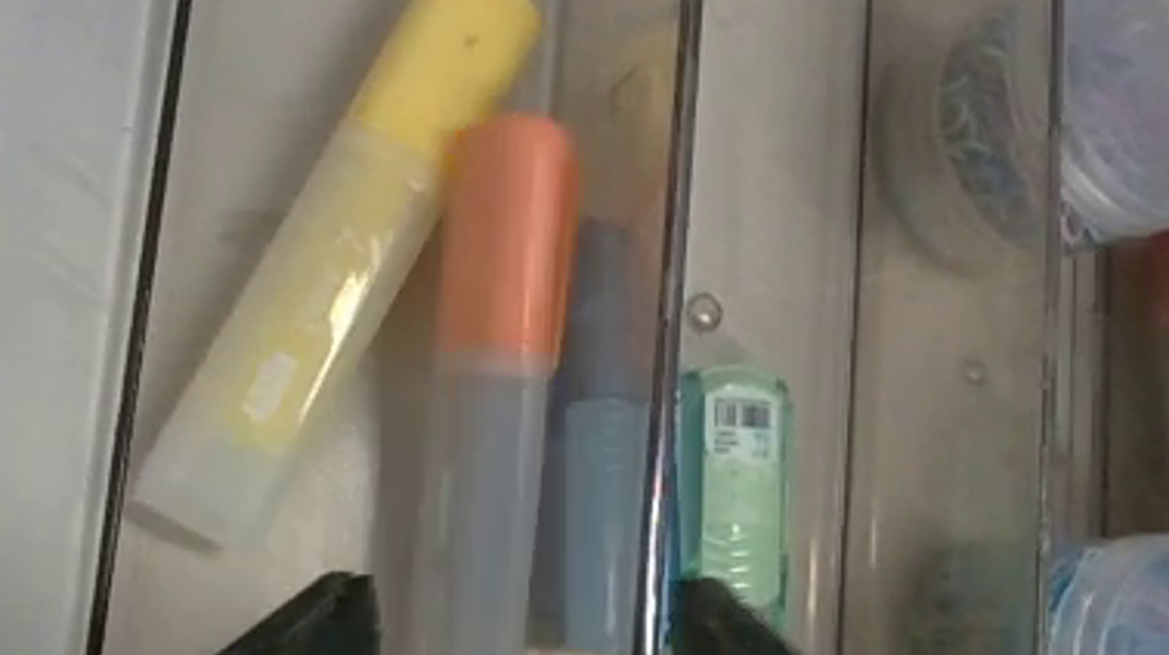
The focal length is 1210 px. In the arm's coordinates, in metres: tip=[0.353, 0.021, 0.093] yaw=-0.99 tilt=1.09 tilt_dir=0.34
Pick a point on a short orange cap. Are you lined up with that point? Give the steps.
Short orange cap: pixel (514, 174)
Where the gripper would land if it went straight down: (344, 619)
Offset right in the image ≈ 0.024 m
Offset up in the image ≈ 0.081 m
Image right, in the arm's axes = (cos(yaw), sin(yaw)) = (cos(-0.99), sin(-0.99)) = (0.549, -0.836)
Image up, in the arm's axes = (-sin(yaw), cos(yaw)) = (0.836, 0.549)
Move = offset right · image right + offset up · image up = 0.024 · (0.549, -0.836) + 0.081 · (0.836, 0.549) = (0.081, 0.024) m
Target = tip + move = (0.353, 0.021) + (0.081, 0.024) = (0.434, 0.045) m
Distance to move = √(0.081² + 0.024²) = 0.084 m
Lined up (within 0.02 m)? 0.084 ≥ 0.02, so no
